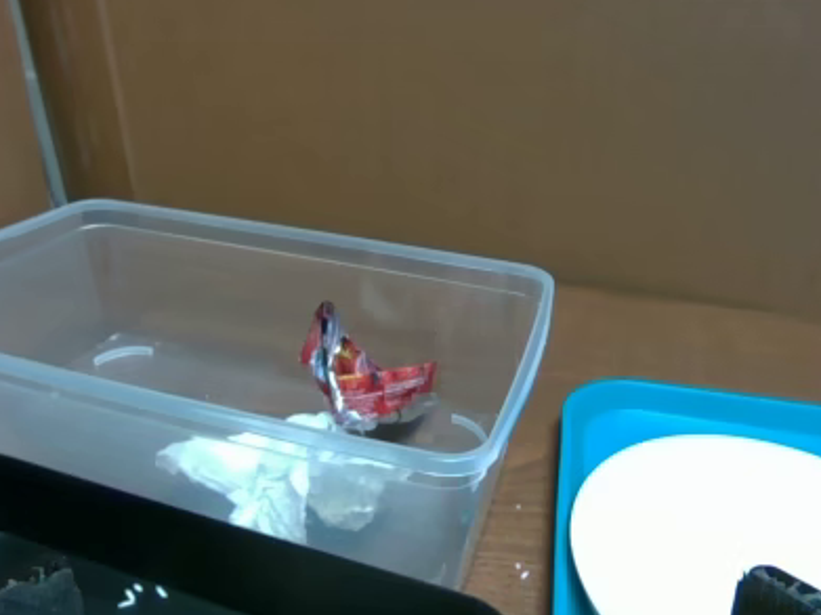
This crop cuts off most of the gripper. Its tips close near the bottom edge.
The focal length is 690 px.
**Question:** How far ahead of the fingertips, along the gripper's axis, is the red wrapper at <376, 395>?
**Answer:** 22.6 cm

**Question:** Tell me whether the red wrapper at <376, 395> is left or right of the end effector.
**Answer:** Left

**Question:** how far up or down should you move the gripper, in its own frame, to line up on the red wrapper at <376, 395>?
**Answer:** Down 9.8 cm

